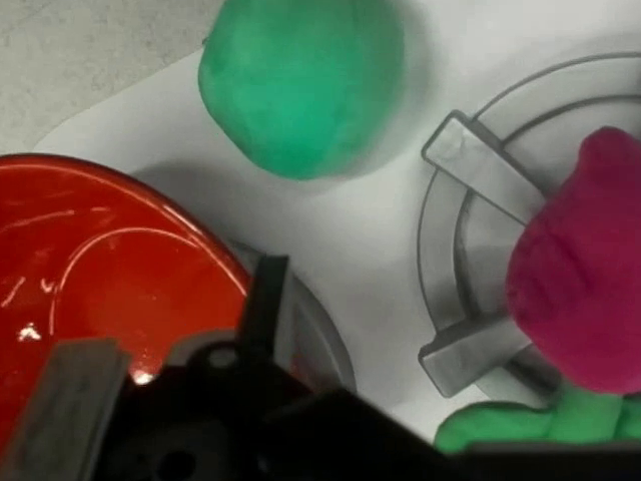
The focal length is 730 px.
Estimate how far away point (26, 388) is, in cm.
28.8
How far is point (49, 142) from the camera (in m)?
0.310
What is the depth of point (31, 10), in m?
0.828
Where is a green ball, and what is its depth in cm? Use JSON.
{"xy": [302, 56], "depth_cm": 20.5}
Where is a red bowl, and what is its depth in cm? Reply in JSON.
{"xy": [39, 254], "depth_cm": 27.6}
